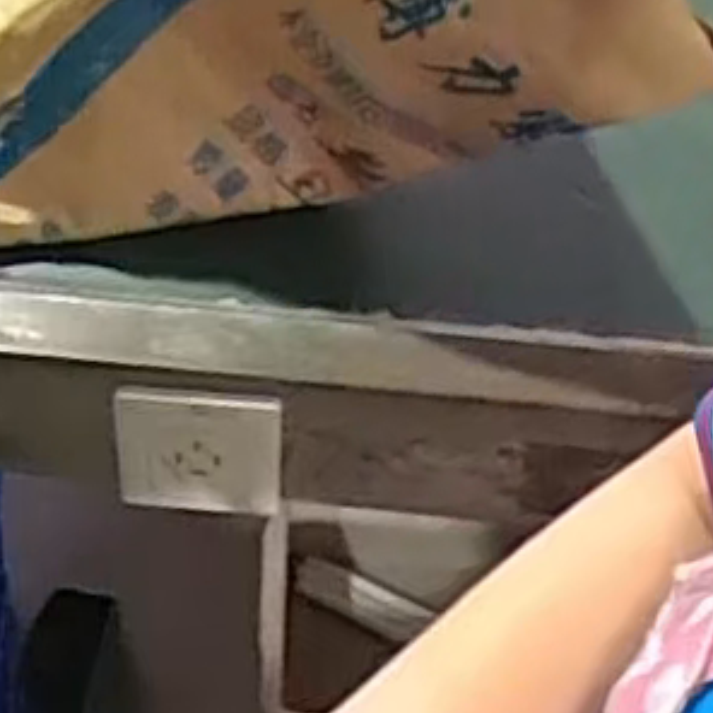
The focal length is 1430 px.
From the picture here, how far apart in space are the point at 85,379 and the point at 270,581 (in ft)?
2.517

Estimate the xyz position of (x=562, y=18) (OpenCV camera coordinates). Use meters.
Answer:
(0.103, -0.169, 0.712)

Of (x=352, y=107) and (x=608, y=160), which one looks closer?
(x=352, y=107)

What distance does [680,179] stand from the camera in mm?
908

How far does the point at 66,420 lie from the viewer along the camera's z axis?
777 millimetres

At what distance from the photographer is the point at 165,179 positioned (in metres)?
0.817

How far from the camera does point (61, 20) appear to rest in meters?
0.784

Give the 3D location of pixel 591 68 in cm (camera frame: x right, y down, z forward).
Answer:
(11.9, -14.6, 72.8)

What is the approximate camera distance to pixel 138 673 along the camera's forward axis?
176.1 centimetres

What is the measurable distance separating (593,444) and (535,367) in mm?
49

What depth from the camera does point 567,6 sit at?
70.7 centimetres

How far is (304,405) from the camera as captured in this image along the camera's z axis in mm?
756

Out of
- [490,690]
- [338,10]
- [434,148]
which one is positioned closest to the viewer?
[490,690]

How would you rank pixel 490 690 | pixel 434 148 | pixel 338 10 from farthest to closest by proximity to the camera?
pixel 434 148 > pixel 338 10 > pixel 490 690

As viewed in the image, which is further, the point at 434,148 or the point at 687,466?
the point at 434,148

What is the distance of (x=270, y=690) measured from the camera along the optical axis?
4.639 feet

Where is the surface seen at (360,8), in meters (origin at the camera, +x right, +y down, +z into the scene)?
(0.002, -0.183, 0.742)

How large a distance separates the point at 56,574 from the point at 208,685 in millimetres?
275

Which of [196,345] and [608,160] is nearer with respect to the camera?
[196,345]

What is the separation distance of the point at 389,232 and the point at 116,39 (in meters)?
0.202

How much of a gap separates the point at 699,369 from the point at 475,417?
0.123 metres

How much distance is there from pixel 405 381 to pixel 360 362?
26mm

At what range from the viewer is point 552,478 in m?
0.786
